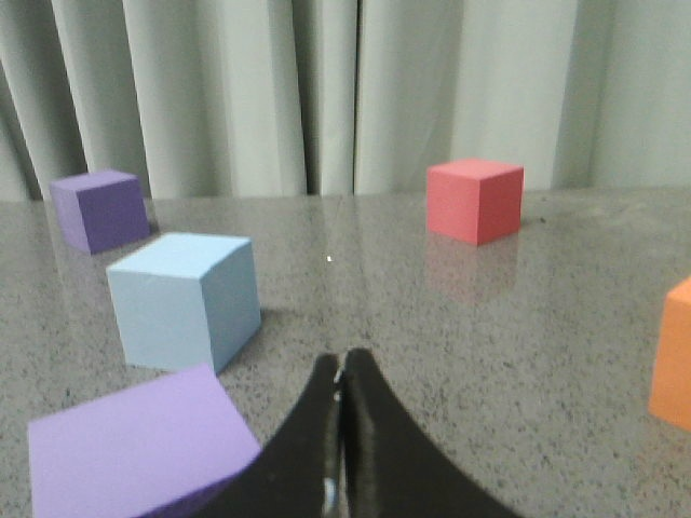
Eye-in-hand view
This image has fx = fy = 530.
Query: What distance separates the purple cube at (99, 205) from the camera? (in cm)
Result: 48.5 centimeters
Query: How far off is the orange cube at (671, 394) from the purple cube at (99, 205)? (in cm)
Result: 45.3 centimeters
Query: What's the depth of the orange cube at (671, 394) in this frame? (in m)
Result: 0.244 meters
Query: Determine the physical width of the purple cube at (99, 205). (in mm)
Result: 79 millimeters
